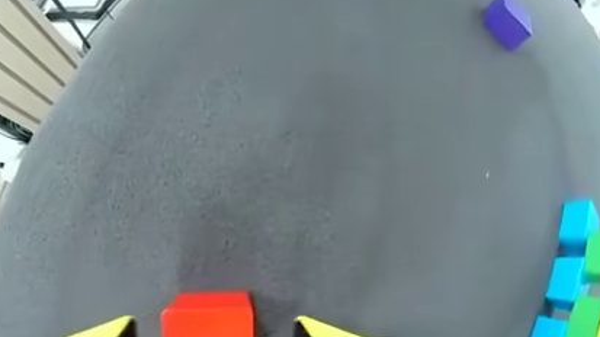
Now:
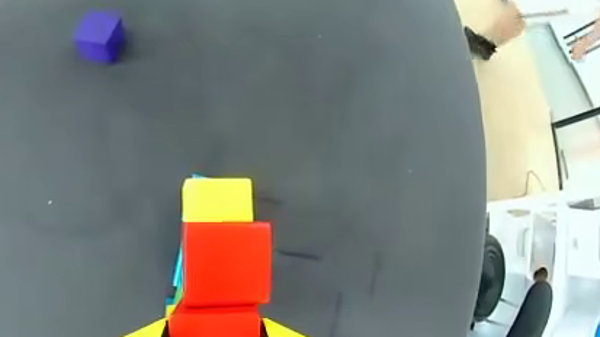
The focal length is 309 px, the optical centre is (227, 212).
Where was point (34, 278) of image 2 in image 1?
[462, 267]
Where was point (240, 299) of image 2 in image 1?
moved
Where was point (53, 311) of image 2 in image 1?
[467, 320]
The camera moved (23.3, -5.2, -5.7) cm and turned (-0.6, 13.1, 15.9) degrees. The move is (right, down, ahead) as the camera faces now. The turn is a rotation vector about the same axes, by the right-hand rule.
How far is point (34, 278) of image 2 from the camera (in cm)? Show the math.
Match in image 1: (462, 267)
Lens distortion: too large to triangulate
Depth ≈ 19.5 cm
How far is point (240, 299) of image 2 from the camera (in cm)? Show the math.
Match in image 1: it moved, so can't triangulate
Depth ≈ 9.9 cm
